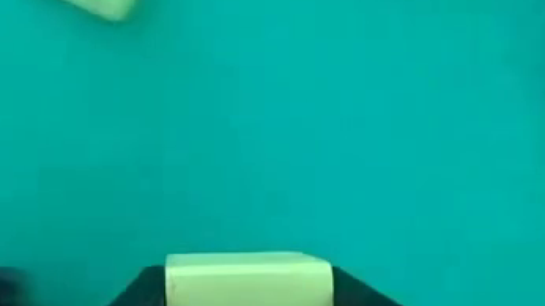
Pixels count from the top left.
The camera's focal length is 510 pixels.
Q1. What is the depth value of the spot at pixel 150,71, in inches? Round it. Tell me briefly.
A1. Relative to the camera, the spot at pixel 150,71 sits at a depth of 10 in.

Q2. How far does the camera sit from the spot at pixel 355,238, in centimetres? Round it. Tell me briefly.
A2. The estimated depth of the spot at pixel 355,238 from the camera is 21 cm.

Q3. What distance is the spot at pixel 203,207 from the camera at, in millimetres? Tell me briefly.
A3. The camera sees the spot at pixel 203,207 at a depth of 218 mm.

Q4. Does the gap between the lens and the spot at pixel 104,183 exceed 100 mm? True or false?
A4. true

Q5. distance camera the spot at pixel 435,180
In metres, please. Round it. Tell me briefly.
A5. The camera is separated from the spot at pixel 435,180 by 0.22 m.

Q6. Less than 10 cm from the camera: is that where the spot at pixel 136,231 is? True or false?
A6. false

